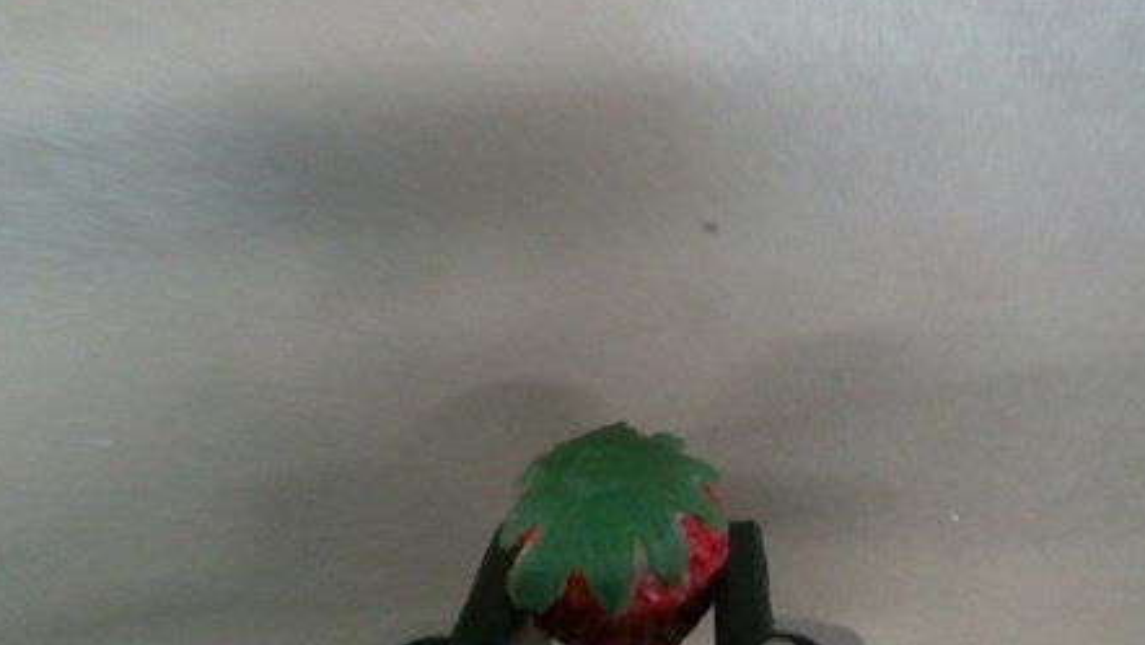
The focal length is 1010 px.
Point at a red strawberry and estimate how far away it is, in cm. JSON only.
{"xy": [617, 565], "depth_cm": 13.4}
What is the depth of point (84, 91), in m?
0.18
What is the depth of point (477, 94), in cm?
18.0
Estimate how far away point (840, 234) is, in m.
0.18
